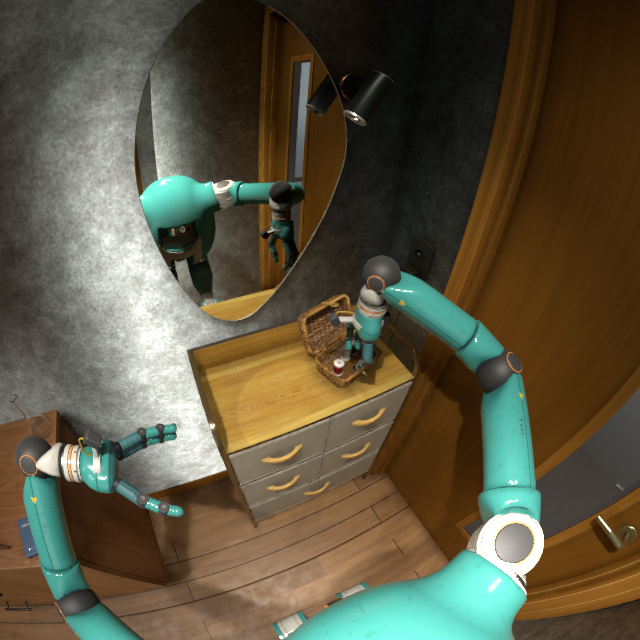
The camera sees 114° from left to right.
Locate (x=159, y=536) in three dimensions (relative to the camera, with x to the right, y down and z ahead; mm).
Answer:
(-714, 963, 1073)

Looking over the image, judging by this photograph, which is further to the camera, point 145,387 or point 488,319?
point 145,387

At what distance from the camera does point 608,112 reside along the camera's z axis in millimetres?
311

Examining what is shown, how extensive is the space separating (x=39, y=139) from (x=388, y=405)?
1.065 m

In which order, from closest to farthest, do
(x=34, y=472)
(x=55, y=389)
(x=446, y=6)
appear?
(x=34, y=472) → (x=446, y=6) → (x=55, y=389)

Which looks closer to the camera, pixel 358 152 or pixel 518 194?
pixel 518 194

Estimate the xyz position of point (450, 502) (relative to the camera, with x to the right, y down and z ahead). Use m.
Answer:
(0.495, 0.692, 1.010)

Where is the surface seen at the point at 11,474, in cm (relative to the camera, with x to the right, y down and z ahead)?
(-80.3, 40.2, 48.4)

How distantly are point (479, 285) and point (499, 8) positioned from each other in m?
0.646

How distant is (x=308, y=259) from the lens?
817 mm

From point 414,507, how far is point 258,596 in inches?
31.28

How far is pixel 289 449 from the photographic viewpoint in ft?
2.598

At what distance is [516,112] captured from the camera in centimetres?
43.0

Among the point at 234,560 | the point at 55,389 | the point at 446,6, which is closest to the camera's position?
the point at 446,6

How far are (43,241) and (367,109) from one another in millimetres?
671

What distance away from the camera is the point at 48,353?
0.583 meters

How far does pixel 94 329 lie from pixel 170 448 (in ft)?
2.001

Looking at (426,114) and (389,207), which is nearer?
(426,114)

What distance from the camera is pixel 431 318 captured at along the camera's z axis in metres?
0.547

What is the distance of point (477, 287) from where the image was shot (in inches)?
27.83

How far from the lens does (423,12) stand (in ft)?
1.573

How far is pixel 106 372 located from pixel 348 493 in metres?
1.161

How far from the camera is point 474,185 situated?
597 mm
